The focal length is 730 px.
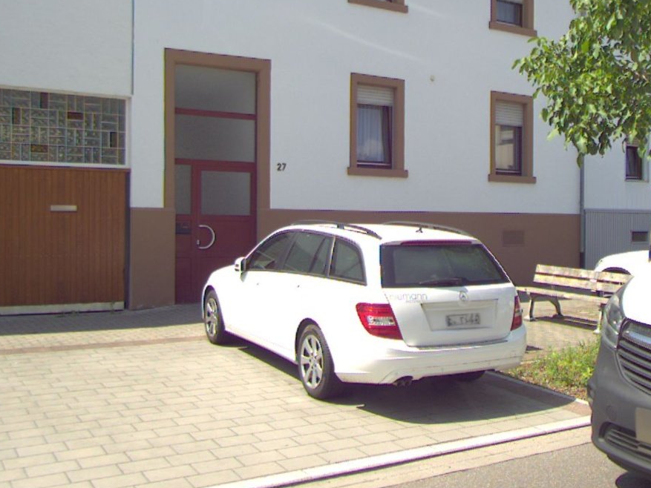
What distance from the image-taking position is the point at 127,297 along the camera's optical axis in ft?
38.3

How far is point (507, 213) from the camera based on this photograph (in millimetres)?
15257

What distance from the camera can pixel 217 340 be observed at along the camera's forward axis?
8.62 m

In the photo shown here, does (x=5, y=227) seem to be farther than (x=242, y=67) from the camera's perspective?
No

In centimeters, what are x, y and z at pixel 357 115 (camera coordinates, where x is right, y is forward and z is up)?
(63, 1416, 242)

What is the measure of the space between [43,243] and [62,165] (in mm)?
1166

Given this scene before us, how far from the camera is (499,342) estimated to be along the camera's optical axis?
235 inches

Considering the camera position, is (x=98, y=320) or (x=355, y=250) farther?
(x=98, y=320)

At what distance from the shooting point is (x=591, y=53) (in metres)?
7.94

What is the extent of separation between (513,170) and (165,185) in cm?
748

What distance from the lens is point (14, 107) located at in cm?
1093

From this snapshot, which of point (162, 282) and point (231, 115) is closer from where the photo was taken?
point (162, 282)

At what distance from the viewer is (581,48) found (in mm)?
8117

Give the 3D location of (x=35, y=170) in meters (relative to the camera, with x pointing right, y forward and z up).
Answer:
(-4.29, 11.07, 1.05)

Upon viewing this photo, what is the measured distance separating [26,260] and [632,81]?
8.68 m

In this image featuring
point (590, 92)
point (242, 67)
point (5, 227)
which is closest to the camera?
point (590, 92)

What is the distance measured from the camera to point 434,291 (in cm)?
575

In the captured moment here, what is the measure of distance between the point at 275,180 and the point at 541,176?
6.36 metres

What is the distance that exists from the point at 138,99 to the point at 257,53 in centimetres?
218

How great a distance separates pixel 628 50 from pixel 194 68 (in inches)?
288

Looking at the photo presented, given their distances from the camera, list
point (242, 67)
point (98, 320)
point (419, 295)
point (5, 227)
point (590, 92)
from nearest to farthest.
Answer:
1. point (419, 295)
2. point (590, 92)
3. point (98, 320)
4. point (5, 227)
5. point (242, 67)

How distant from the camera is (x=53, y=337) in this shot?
8.54 metres

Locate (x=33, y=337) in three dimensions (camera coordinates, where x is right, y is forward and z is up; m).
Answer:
(-3.39, 8.76, -1.03)
